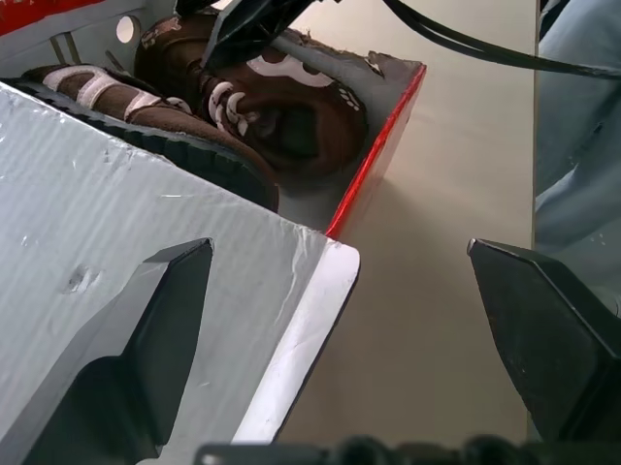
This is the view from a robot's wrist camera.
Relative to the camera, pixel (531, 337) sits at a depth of 3.1 inches.
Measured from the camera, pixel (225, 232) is 4.7 inches away.
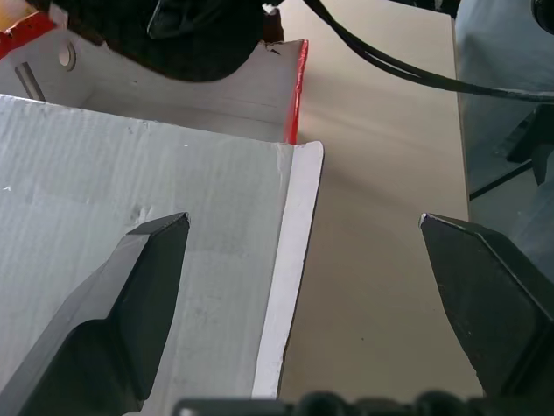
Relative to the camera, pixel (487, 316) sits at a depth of 2.9 inches.
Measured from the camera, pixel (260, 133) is 11.5 inches away.
